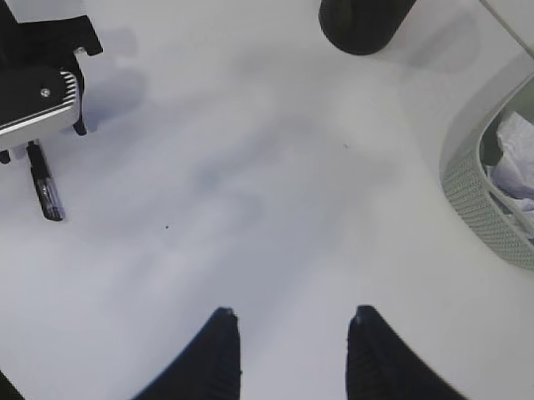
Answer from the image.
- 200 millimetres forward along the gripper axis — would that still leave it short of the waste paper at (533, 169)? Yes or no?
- yes
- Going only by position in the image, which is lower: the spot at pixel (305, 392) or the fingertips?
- the spot at pixel (305, 392)
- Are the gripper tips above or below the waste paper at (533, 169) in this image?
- below
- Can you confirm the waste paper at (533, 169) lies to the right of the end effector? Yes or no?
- yes
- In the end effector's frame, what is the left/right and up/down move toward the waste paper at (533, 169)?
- 223 millimetres right, then 69 millimetres down
